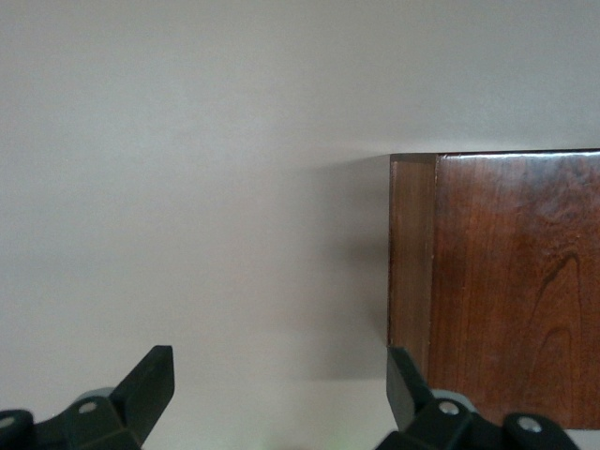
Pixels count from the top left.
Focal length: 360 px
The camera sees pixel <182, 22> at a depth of 21.8 inches.
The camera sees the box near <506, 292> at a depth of 16.2 inches.
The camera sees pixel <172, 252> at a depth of 24.6 inches.
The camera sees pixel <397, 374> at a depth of 5.2 inches.
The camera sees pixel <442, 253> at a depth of 15.9 inches.
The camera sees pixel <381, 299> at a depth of 25.2 inches.
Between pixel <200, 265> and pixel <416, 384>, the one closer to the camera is pixel <416, 384>.
